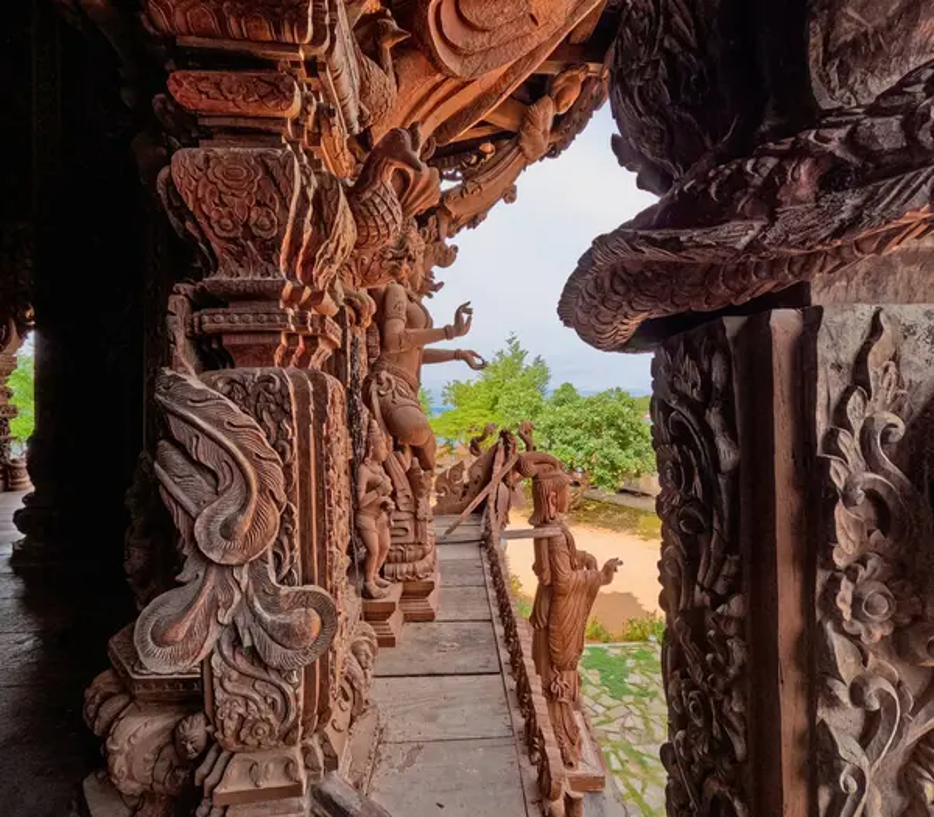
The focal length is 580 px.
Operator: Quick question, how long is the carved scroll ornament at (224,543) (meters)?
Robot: 0.75 meters
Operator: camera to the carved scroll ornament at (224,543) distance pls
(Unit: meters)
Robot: 1.45 meters
